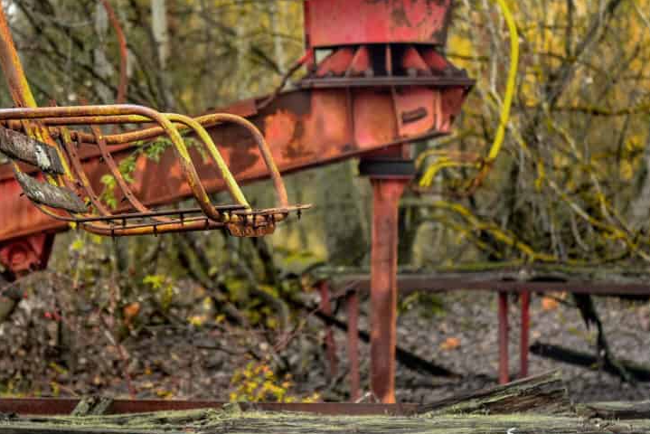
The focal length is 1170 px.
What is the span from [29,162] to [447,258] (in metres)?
12.8

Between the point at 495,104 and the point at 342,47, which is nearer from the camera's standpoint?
the point at 342,47

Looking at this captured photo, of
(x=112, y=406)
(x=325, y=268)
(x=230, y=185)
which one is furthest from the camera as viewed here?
(x=325, y=268)

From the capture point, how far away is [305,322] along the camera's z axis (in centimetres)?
1167

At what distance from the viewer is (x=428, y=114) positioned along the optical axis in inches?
327

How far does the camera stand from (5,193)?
24.4 feet

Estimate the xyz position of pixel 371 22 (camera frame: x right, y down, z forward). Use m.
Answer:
(0.32, -1.37, 8.23)

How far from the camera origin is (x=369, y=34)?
8244 mm

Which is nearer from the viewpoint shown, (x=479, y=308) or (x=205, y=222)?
(x=205, y=222)

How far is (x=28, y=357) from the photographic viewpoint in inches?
445

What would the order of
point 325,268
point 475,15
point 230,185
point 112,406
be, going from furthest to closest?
point 475,15
point 325,268
point 112,406
point 230,185

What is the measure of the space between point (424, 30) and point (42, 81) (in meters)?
7.13

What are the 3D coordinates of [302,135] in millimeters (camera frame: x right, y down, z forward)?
(-155, -561, 7996)

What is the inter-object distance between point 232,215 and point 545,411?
3.28 m

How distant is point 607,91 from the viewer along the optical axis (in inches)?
618

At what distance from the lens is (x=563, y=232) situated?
15.5m

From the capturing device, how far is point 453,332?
14993mm

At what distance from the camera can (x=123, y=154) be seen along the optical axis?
25.5 feet

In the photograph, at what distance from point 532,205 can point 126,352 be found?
619 cm

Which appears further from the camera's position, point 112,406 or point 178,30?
point 178,30

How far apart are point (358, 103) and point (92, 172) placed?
1.90 m

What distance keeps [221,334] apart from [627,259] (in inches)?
202

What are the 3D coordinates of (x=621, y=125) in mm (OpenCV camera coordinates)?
(4493, -1393, 17893)
